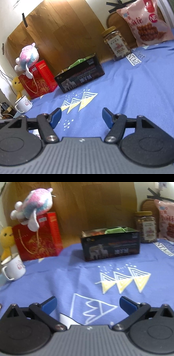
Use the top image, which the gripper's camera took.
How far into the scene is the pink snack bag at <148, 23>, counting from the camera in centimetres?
29.7
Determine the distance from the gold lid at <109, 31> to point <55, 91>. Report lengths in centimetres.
39.7
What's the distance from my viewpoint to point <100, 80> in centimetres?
35.1
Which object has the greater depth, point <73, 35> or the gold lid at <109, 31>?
point <73, 35>
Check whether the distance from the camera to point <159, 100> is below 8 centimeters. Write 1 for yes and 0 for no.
0
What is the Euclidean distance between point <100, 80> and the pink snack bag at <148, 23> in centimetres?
33.3
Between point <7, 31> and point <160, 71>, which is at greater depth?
point <7, 31>
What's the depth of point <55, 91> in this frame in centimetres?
49.6
